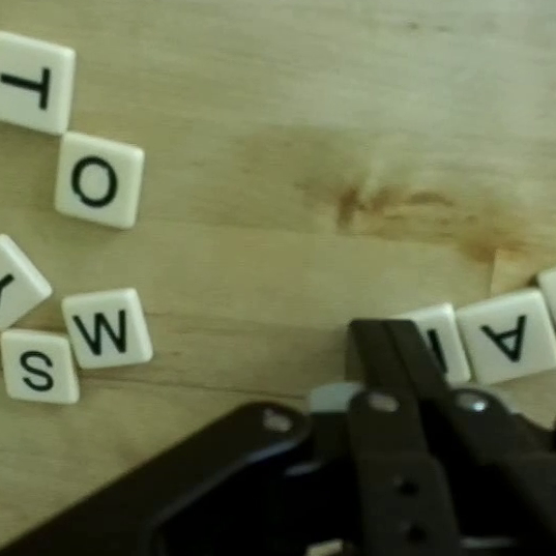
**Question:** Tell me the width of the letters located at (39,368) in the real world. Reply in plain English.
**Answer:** The true width of the letters located at (39,368) is 1.9 cm.

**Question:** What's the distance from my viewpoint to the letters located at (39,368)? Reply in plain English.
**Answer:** From the look of it, the letters located at (39,368) are 19.2 cm from the camera.

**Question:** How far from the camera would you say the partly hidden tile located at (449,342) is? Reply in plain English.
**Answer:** The camera sees the partly hidden tile located at (449,342) at a depth of 17.0 cm.

